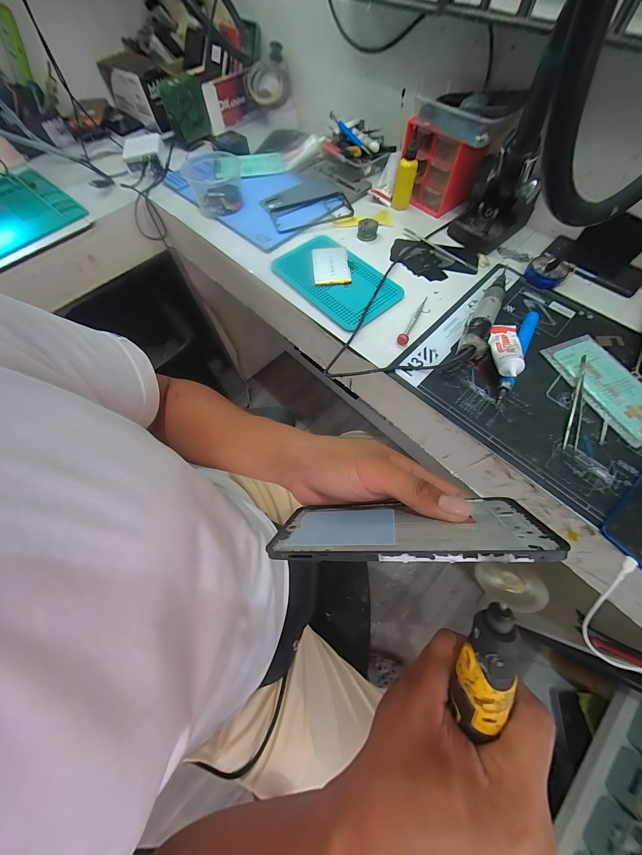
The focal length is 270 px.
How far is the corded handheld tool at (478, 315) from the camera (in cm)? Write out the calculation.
Opposite edges: (503, 272), (473, 359)
True size across the line of sight ≈ 14.6 cm
Size in the image = sqrt((503 - 473)^2 + (359 - 272)^2) = 92 px
Depth = focal length * true size / size in the image = 270 * 14.6 / 92 = 42.8 cm
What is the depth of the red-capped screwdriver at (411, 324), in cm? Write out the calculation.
Opposite edges: (424, 298), (401, 346)
True size across the line of sight ≈ 8.8 cm
Size in the image = sqrt((424 - 401)^2 + (346 - 298)^2) = 53 px
Depth = focal length * true size / size in the image = 270 * 8.8 / 53 = 44.8 cm
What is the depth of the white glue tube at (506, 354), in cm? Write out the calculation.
Opposite edges: (498, 325), (514, 377)
True size across the line of sight ≈ 8.1 cm
Size in the image = sqrt((514 - 498)^2 + (377 - 325)^2) = 54 px
Depth = focal length * true size / size in the image = 270 * 8.1 / 54 = 40.5 cm
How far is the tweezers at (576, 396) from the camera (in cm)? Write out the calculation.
Opposite edges: (582, 355), (566, 449)
True size across the line of sight ≈ 13.1 cm
Size in the image = sqrt((582 - 566)^2 + (449 - 355)^2) = 95 px
Depth = focal length * true size / size in the image = 270 * 13.1 / 95 = 37.2 cm
